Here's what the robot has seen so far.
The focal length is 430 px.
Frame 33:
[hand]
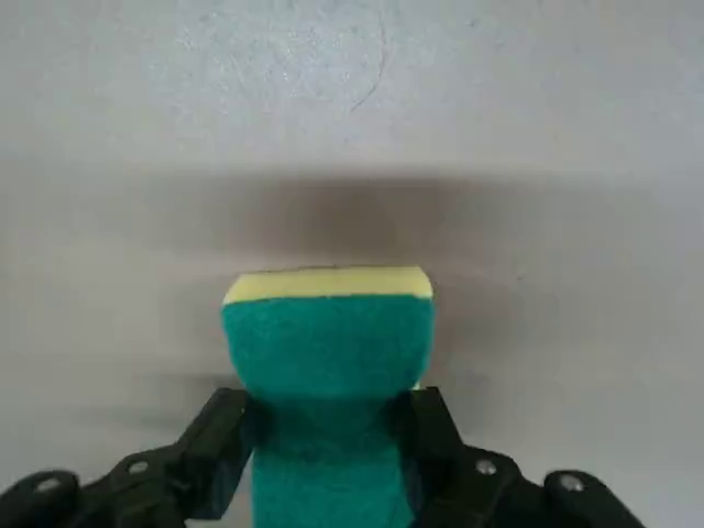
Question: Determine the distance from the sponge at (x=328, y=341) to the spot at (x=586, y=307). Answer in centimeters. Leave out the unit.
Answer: 10.0

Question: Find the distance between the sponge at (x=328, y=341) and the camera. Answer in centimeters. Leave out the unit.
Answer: 13.1

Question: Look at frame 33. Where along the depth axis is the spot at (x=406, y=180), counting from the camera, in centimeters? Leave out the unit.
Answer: 14.8

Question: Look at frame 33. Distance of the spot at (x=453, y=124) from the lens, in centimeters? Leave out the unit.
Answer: 14.3

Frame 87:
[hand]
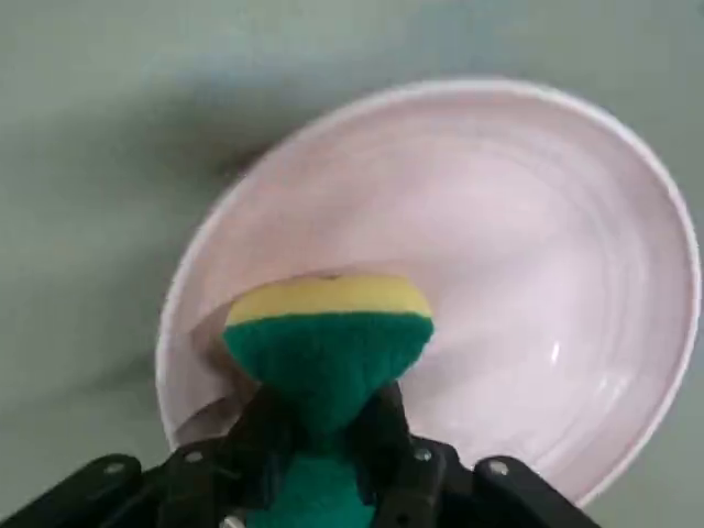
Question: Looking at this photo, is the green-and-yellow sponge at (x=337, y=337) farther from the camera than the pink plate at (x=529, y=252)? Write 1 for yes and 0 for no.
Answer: 0

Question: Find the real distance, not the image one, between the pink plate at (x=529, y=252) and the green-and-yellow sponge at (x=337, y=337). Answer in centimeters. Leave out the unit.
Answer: 8.5

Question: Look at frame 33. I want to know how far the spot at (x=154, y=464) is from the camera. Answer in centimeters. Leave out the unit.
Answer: 9.8

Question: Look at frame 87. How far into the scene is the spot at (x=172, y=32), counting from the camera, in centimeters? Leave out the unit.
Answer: 12.4

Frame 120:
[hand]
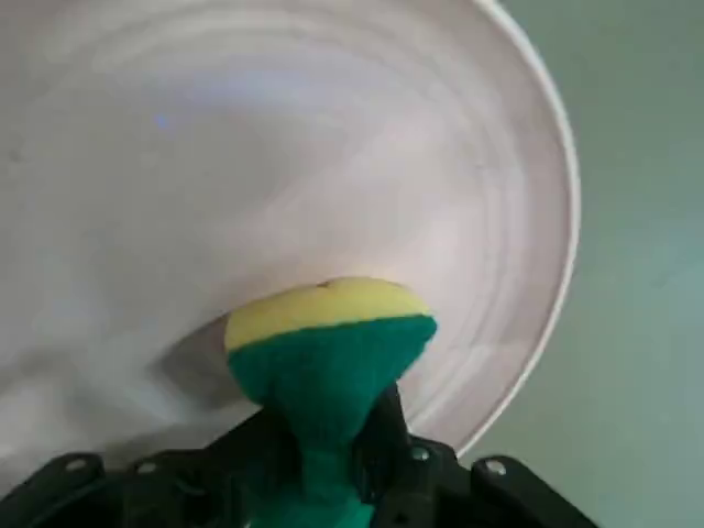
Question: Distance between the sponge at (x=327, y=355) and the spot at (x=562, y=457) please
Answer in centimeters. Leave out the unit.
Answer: 21.0

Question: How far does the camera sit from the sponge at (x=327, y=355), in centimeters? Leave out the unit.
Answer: 12.6

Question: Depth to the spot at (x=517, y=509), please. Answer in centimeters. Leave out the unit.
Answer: 8.7

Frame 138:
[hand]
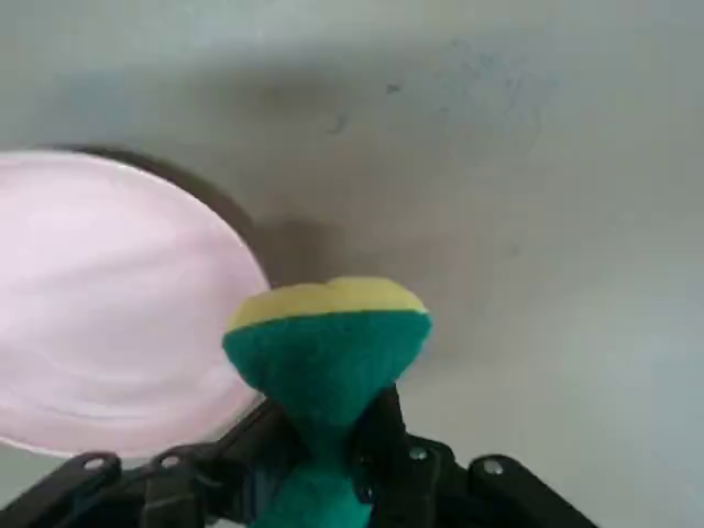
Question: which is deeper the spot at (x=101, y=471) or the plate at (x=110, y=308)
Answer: plate at (x=110, y=308)

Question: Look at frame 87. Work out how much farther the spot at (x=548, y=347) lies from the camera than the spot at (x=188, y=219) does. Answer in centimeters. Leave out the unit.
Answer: 3.7

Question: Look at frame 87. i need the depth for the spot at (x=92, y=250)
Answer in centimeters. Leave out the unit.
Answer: 14.1

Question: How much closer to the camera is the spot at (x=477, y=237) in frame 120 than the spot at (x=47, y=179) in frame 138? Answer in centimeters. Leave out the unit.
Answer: 5.7

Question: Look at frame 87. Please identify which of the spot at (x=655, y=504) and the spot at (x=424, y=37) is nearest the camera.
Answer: spot at (x=424, y=37)

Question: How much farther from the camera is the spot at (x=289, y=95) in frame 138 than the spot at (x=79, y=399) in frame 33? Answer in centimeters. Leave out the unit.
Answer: 4.7

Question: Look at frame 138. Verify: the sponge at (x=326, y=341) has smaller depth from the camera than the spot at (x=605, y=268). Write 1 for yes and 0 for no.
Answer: 1

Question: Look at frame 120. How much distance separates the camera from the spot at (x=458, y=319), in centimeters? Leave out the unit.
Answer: 16.7

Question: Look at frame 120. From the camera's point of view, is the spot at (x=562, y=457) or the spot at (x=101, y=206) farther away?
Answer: spot at (x=562, y=457)

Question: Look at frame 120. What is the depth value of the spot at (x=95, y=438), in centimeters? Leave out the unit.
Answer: 13.5

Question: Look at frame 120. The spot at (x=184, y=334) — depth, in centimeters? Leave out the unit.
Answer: 13.3

